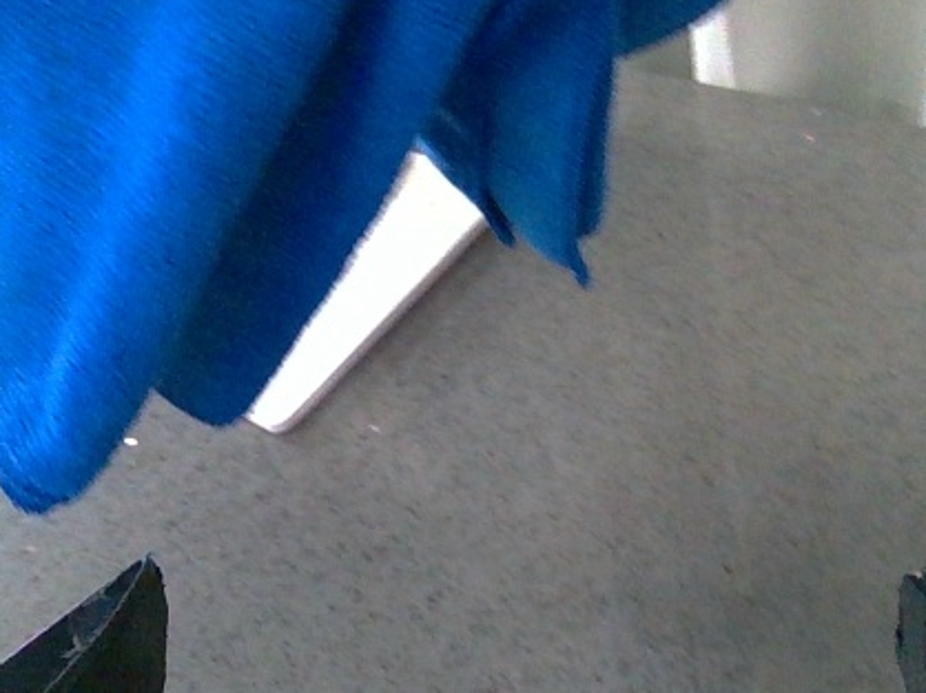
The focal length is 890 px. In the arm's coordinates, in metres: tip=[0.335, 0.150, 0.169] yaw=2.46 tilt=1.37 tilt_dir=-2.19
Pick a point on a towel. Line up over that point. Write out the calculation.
Towel: at (200, 54)
Going straight down, the gripper lands: below the image
Gap right in the image ≈ -0.038 m
Gap up in the image ≈ 0.083 m
Image right, in the arm's axes = (cos(yaw), sin(yaw)) = (cos(2.46), sin(2.46)) = (-0.777, 0.630)
Image up, in the arm's axes = (-sin(yaw), cos(yaw)) = (-0.630, -0.777)
Move = gap right × image right + gap up × image up = -0.038 × (-0.777, 0.630) + 0.083 × (-0.630, -0.777) = (-0.023, -0.088) m
Goal = tip + move = (0.335, 0.150) + (-0.023, -0.088) = (0.312, 0.062) m
Distance to move = √((-0.023)² + (-0.088)²) = 0.091 m
Lined up before moving (within 0.02 m)? 0.091 ≥ 0.02, so no
